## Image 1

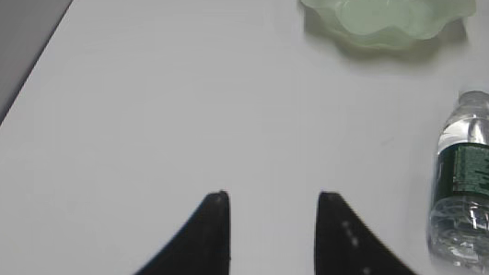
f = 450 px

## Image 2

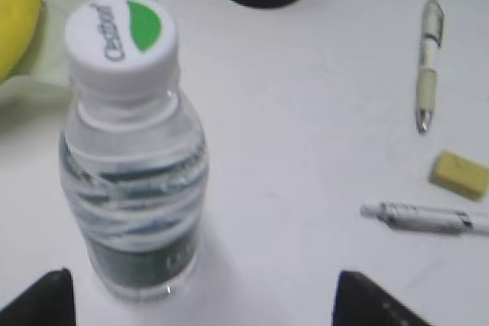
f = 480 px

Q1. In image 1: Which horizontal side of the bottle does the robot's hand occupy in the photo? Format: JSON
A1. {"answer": "left"}

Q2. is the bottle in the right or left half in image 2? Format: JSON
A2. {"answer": "left"}

